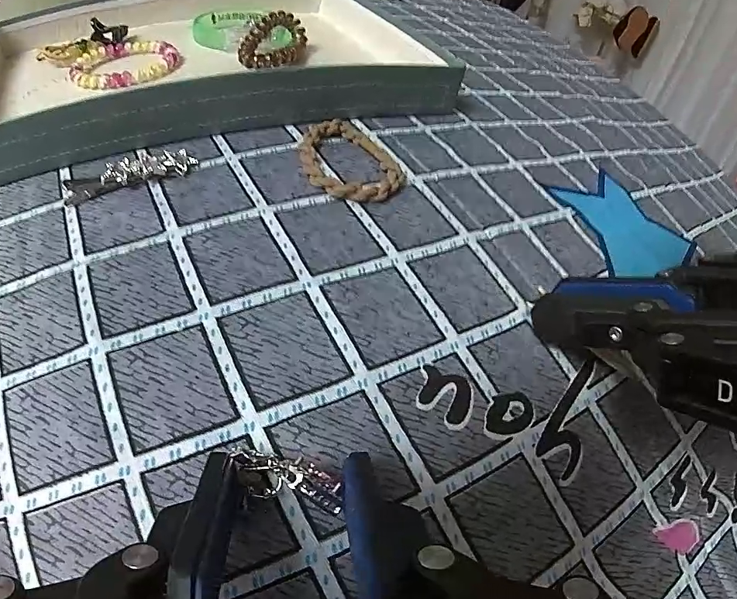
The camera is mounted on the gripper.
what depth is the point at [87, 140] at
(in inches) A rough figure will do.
7
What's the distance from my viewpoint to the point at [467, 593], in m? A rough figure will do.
0.06
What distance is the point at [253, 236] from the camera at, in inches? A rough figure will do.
7
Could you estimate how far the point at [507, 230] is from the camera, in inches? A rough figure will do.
9
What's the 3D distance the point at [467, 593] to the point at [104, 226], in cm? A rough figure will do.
18
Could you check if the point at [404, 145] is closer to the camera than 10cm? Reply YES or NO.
NO
